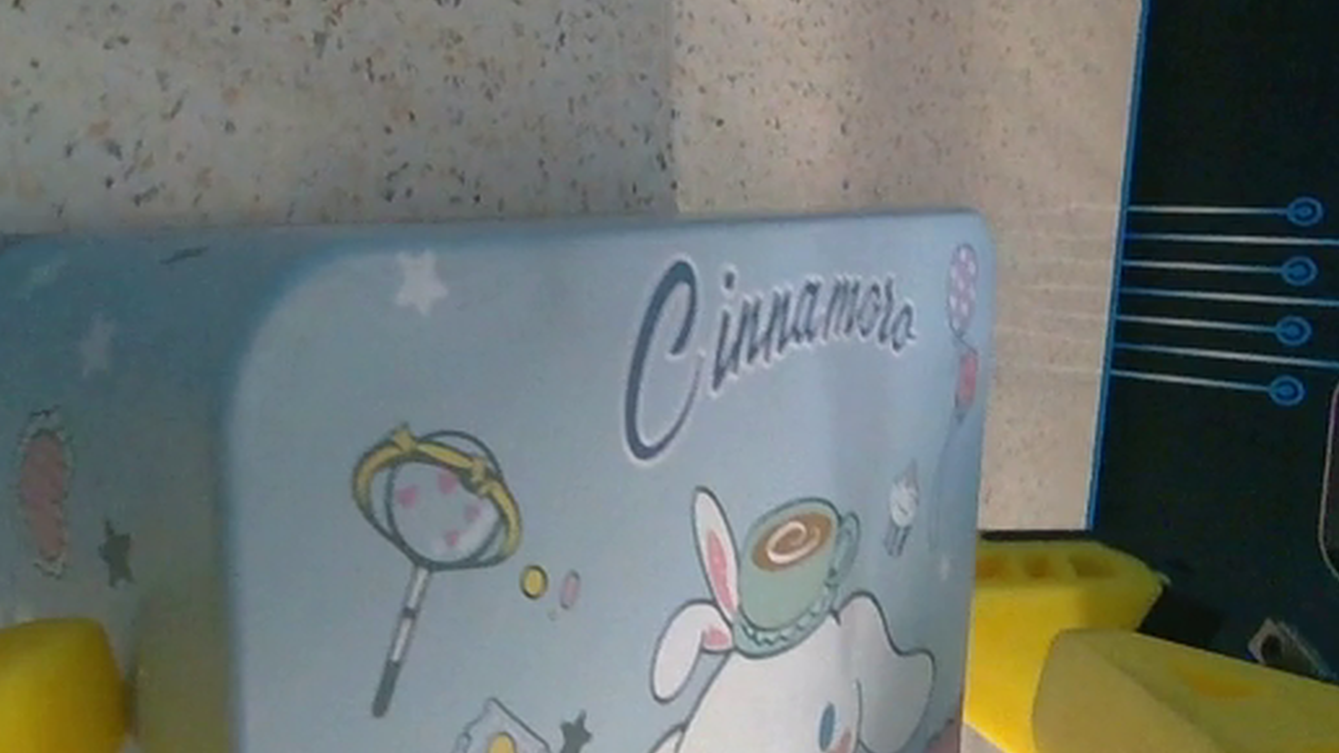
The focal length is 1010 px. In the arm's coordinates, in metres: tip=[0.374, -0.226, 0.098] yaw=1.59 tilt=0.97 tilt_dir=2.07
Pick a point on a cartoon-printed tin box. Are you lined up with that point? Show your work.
Cartoon-printed tin box: at (522, 559)
Where the gripper would land if lowered straight down: (485, 645)
Error right in the image: about 0.005 m
Error up in the image: about 0.007 m
Image right, in the arm's axes = (cos(yaw), sin(yaw)) = (cos(1.59), sin(1.59)) = (-0.019, 1.000)
Image up, in the arm's axes = (-sin(yaw), cos(yaw)) = (-1.000, -0.019)
Move = error right * image right + error up * image up = 0.005 * (-0.019, 1.000) + 0.007 * (-1.000, -0.019) = (-0.007, 0.005) m
New position = tip + move = (0.374, -0.226) + (-0.007, 0.005) = (0.367, -0.221) m
Length of the move = sqrt((-0.007)^2 + 0.005^2) = 0.009 m
Lined up (within 0.02 m)? 0.009 < 0.02, so yes
